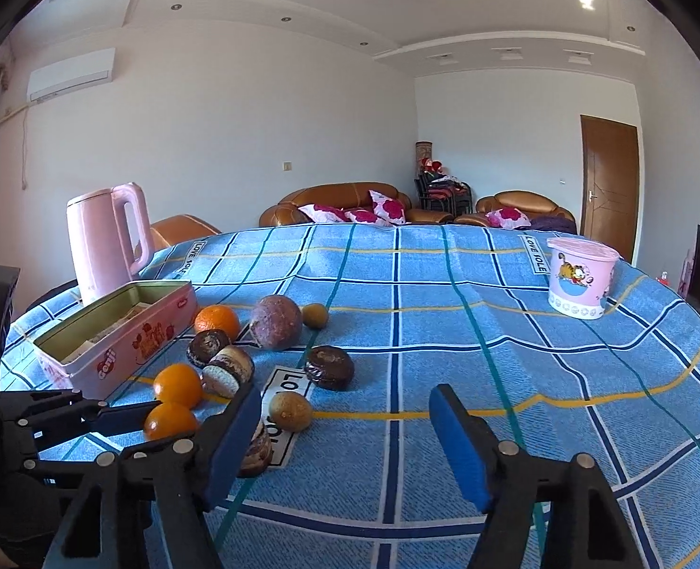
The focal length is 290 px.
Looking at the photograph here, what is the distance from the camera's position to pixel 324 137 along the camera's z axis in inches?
118.33

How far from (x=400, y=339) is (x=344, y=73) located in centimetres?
386.0

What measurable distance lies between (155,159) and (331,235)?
2.263 m

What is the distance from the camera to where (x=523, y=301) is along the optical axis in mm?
321

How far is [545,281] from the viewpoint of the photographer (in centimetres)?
36.5

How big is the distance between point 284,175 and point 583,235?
3.852 meters

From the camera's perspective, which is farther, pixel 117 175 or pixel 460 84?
pixel 460 84

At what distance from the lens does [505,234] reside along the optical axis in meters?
0.440

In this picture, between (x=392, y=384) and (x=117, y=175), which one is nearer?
(x=392, y=384)

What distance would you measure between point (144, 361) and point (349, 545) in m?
0.260

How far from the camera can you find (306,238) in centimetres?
49.5

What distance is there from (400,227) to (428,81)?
4758 millimetres

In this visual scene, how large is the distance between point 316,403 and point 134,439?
14.1 centimetres

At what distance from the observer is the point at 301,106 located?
271.1cm

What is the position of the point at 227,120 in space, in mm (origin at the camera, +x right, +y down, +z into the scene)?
(-1102, -1537, 2189)

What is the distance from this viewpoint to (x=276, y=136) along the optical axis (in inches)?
102.46

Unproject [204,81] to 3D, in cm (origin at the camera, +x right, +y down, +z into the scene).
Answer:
(-128.5, -187.7, 190.7)

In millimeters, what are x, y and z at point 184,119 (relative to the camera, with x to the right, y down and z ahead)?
(-1395, -1465, 1908)

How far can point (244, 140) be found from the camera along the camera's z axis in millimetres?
2369

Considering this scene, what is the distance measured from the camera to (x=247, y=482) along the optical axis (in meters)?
0.124

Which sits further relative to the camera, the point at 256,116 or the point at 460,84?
the point at 460,84

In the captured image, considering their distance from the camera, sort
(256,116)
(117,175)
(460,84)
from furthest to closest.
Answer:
1. (460,84)
2. (256,116)
3. (117,175)

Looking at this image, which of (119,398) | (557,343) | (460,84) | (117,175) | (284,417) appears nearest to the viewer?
(284,417)
